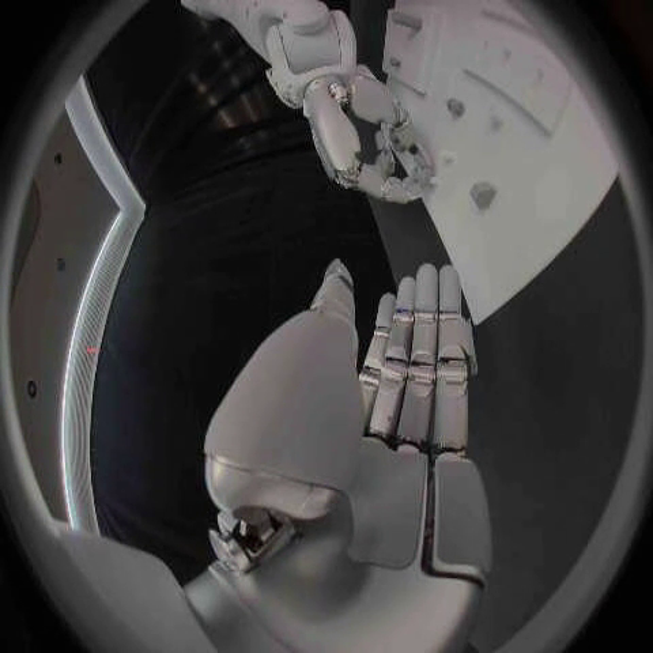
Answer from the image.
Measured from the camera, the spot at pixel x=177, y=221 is 109.4 cm away.
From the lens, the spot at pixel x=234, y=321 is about 72.9 cm away.
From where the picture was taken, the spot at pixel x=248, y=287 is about 79.4 cm away.
